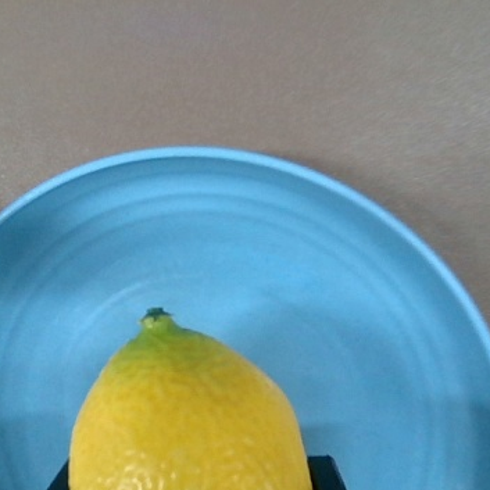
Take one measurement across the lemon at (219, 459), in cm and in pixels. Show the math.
True size ≈ 5.7 cm
Edges: (70, 459), (306, 459)
Apparent size = 306 - 70 = 236 px
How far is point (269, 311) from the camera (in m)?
0.180
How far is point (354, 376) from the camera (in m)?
0.179
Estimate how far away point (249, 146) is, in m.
0.177
